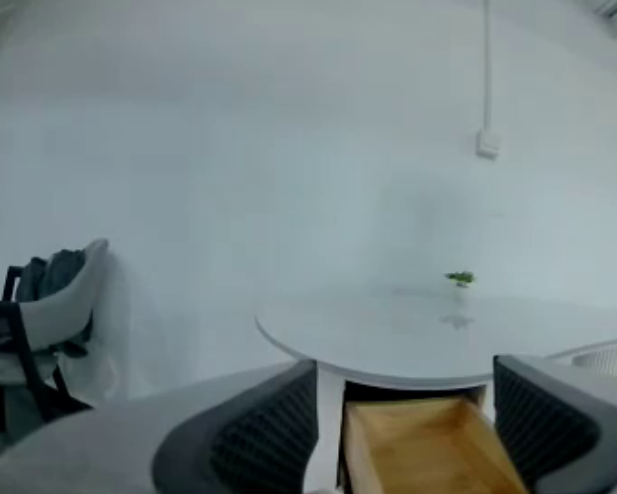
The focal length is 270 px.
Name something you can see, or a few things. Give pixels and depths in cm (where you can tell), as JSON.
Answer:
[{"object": "round white table", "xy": [446, 321]}, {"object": "open drawer", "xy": [428, 467], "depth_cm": 34.3}]

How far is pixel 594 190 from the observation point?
74.7cm

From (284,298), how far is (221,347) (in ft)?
0.903

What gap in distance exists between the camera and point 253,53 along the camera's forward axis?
2.982 ft

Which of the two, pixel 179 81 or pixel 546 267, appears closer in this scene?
pixel 546 267

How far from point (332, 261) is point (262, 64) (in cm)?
74.5

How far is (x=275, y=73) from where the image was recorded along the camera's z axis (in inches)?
35.38

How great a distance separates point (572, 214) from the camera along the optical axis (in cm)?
76.5

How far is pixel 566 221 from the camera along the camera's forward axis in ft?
2.522

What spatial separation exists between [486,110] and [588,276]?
2.762ft

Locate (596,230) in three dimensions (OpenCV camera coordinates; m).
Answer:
(1.200, -0.042, 0.748)

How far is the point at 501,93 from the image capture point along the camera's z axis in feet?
2.626

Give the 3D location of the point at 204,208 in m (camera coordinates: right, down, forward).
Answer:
(-0.343, -0.120, 0.922)

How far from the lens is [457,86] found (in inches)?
32.39

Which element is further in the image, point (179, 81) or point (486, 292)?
point (179, 81)

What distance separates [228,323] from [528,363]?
0.922 metres

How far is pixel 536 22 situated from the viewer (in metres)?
0.764
